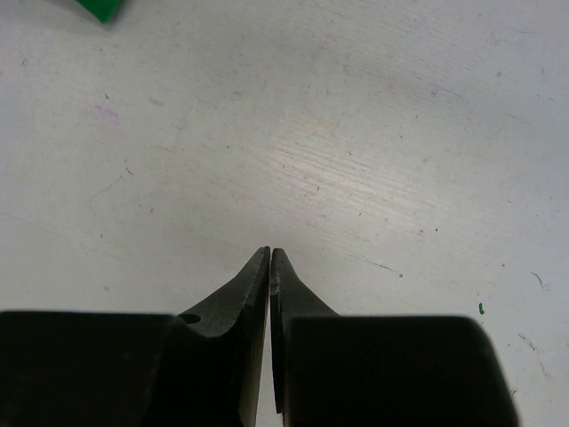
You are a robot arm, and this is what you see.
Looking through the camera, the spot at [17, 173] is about 25.3 cm away.
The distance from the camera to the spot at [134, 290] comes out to 25.2 cm.
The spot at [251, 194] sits 24.9 cm from the camera.
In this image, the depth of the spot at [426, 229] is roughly 24.7 cm.
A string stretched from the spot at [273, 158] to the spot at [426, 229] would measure 12.0 cm.
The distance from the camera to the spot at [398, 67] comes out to 24.6 cm.
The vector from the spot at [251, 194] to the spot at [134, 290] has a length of 11.0 cm.
